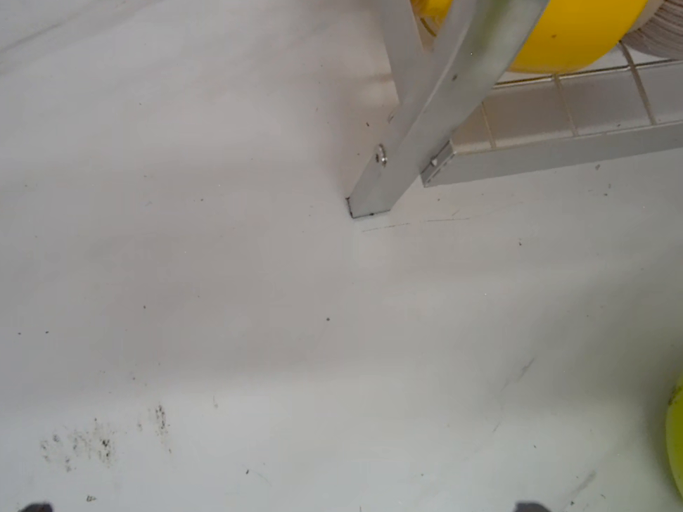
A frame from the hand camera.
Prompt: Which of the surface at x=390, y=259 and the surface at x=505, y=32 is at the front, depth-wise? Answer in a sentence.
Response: I'd say the surface at x=505, y=32.

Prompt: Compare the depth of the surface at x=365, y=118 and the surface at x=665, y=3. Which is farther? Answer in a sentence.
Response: The farther one is the surface at x=365, y=118.

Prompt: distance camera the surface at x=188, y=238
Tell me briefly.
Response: Roughly 21.7 cm from the viewpoint.

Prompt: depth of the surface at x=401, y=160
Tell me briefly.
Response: Depth: 17.7 cm.

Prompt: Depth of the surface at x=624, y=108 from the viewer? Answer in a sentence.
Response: Its depth is about 22.2 cm.

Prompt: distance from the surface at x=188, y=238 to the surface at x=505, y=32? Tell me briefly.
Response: 15.4 cm or so.

